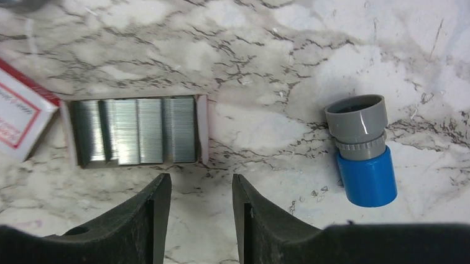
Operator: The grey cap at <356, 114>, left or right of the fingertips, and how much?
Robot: It's 7.8 cm to the right.
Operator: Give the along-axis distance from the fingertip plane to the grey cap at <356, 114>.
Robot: About 1.7 cm, forward only.
